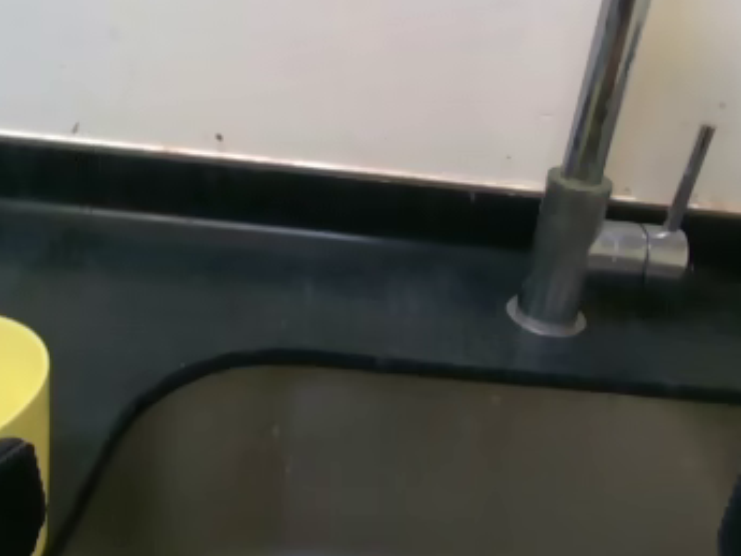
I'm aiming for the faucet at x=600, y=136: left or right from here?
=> The answer is right.
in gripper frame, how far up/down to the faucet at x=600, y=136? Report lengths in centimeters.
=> Shift 5.7 centimeters down.
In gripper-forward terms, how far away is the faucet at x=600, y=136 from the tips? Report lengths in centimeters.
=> About 30.3 centimeters.
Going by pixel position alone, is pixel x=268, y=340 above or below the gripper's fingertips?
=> In the photo, pixel x=268, y=340 is above the gripper's fingertips.
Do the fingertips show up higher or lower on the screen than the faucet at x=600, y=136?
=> The fingertips are lower in the photo.
